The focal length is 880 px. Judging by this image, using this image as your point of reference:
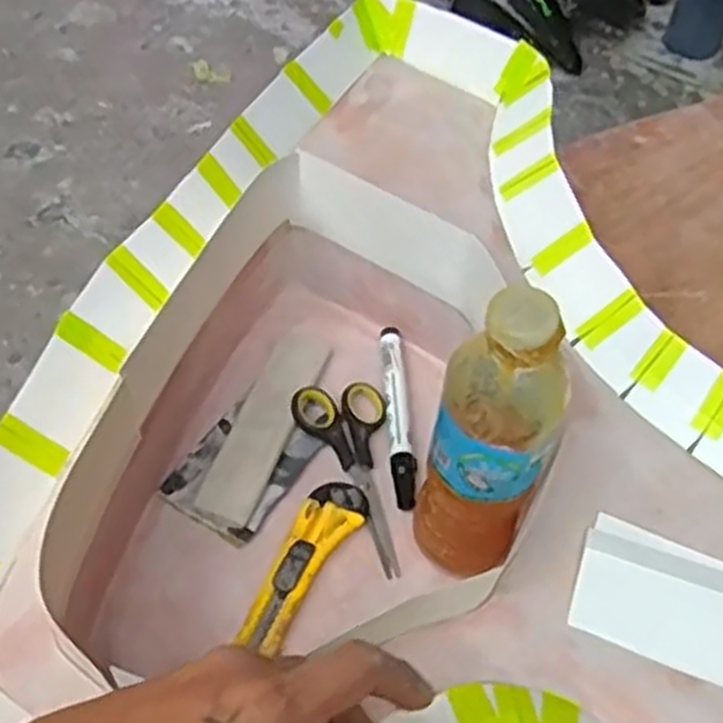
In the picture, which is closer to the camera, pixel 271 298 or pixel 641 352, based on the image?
pixel 641 352

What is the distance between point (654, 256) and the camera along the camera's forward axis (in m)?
0.798

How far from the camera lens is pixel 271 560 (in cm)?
52.9

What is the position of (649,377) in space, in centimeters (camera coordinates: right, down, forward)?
(17.3, 1.0, 52.6)

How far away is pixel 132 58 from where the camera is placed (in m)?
1.354

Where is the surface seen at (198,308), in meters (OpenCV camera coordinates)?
(-0.097, -0.031, 0.521)

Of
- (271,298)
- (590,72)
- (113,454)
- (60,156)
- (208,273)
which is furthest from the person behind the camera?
(590,72)

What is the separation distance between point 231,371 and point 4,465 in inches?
7.70

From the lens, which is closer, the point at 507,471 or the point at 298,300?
the point at 507,471

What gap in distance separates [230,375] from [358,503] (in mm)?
139

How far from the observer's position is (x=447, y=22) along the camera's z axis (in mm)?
699

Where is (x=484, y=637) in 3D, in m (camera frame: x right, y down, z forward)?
(0.061, 0.137, 0.431)

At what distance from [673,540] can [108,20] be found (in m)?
1.279

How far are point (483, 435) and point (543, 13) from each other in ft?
3.776

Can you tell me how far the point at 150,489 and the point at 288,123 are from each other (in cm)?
28.9

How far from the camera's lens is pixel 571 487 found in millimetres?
487

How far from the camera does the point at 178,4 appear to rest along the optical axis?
146.5 cm

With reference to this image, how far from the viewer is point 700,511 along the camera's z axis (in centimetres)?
48.2

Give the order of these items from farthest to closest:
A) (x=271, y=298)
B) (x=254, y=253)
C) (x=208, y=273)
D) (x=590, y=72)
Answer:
(x=590, y=72)
(x=271, y=298)
(x=254, y=253)
(x=208, y=273)

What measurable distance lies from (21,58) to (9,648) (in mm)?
1139

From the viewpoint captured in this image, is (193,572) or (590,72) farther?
(590,72)

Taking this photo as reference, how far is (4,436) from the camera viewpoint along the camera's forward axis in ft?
1.498

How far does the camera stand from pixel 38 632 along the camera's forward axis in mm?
416
